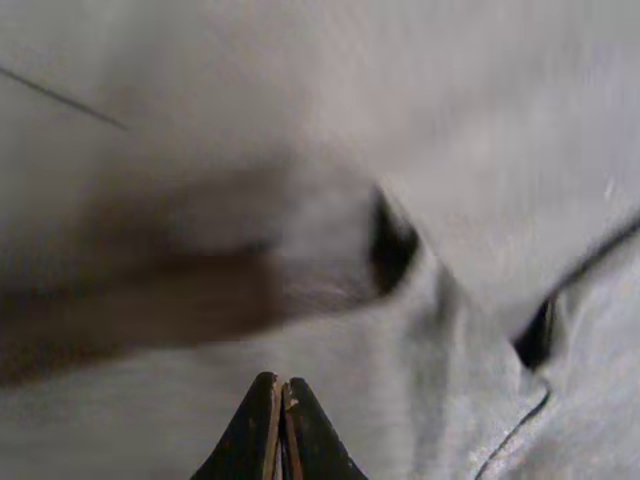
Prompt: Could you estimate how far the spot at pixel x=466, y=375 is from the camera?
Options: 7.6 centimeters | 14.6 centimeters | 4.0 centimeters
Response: 14.6 centimeters

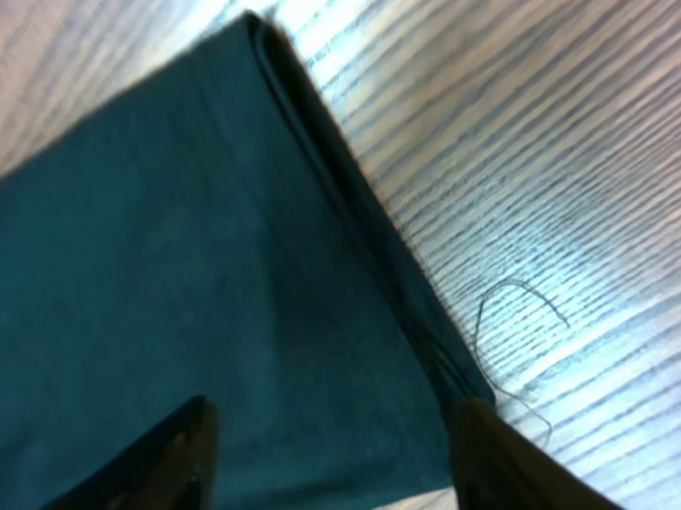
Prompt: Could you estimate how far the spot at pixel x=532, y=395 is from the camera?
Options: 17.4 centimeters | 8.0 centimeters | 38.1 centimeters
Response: 17.4 centimeters

